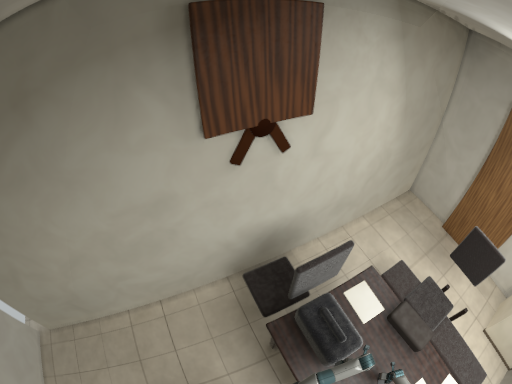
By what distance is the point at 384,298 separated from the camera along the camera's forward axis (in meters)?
1.608

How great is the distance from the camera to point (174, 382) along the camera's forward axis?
171.1 cm

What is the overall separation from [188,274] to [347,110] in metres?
2.039

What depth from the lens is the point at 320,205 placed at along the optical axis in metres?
2.439

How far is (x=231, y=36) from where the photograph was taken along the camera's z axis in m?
0.989

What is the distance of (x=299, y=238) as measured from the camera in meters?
2.717

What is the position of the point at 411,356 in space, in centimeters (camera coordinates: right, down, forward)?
(113.8, 120.4, 123.8)

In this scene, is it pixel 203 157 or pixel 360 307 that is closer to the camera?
pixel 203 157

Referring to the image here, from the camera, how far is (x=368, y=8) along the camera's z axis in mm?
1162

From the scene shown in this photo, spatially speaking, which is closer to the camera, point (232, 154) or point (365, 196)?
point (232, 154)

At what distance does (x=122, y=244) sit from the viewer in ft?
5.224

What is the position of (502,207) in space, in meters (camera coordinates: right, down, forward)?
(3.064, 0.193, 1.913)

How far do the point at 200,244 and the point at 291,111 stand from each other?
4.229ft

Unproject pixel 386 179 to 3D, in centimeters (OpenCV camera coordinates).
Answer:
(167.1, -16.0, 281.3)

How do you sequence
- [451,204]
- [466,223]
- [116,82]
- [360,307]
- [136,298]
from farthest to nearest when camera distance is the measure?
[451,204]
[466,223]
[136,298]
[360,307]
[116,82]

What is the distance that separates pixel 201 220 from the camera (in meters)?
1.803

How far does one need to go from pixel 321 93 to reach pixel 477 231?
1825 millimetres

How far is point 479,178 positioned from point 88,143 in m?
3.893

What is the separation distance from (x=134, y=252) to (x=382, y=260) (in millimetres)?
2706

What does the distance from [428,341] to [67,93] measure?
265.3 centimetres

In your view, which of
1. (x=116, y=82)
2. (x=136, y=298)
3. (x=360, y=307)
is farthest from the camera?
(x=136, y=298)

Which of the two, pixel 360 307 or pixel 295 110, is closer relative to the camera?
pixel 295 110

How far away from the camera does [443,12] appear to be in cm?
130.1
